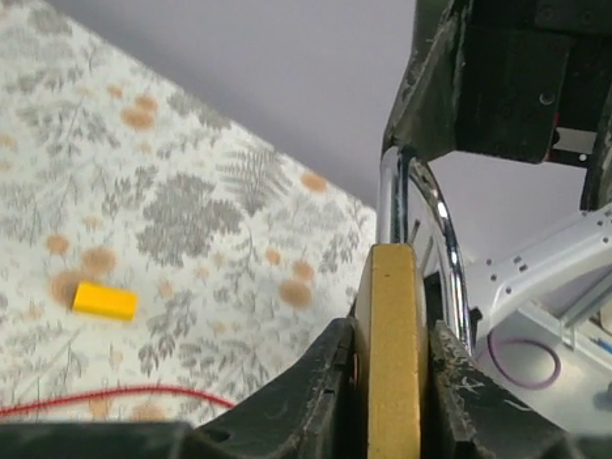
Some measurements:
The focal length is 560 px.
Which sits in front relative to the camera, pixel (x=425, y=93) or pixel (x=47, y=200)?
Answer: Pixel (x=425, y=93)
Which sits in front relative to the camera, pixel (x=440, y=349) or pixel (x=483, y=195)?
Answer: Pixel (x=440, y=349)
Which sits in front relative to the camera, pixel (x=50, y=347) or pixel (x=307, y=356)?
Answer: Pixel (x=307, y=356)
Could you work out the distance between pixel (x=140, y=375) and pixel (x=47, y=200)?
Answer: 0.21 m
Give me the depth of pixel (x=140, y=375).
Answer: 0.51 m
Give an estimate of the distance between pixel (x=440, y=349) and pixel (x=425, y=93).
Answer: 0.09 m
